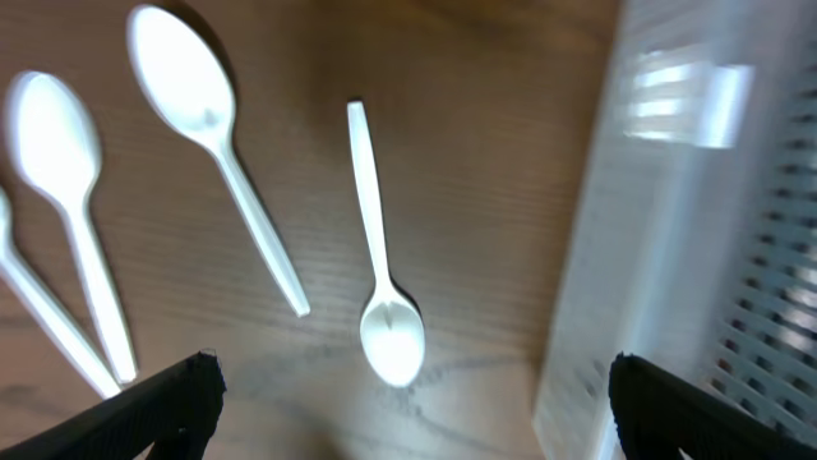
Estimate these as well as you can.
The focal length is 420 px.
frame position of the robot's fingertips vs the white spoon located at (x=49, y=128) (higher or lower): Lower
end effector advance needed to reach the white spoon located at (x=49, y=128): 13.4 cm
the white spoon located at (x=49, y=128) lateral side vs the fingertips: Left
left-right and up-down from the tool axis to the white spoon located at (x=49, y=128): Left 18.0 cm / up 2.8 cm
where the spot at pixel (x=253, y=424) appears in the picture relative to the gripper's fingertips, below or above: Below
